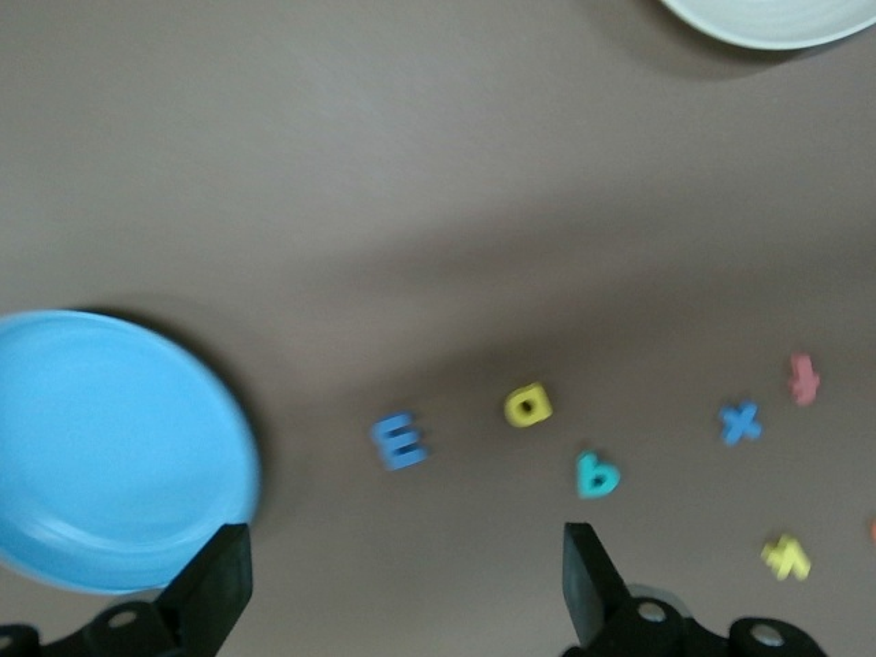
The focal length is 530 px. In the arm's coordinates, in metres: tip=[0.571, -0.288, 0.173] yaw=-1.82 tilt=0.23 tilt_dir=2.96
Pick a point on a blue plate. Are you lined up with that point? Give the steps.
Blue plate: at (129, 457)
Going straight down, the gripper lands at: (420, 342)
Error right in the picture: about -0.193 m
Error up in the picture: about -0.073 m
Picture right, in the arm's axes = (cos(yaw), sin(yaw)) = (cos(-1.82), sin(-1.82)) = (-0.247, -0.969)
Picture up, in the arm's axes = (-sin(yaw), cos(yaw)) = (0.969, -0.247)
Move = error right * picture right + error up * picture up = -0.193 * (-0.247, -0.969) + (-0.073) * (0.969, -0.247) = (-0.023, 0.205) m
Target = tip + move = (0.571, -0.288) + (-0.023, 0.205) = (0.548, -0.083) m
Distance to move = sqrt((-0.023)^2 + 0.205^2) = 0.206 m
Lined up (within 0.02 m)? 0.206 >= 0.02, so no
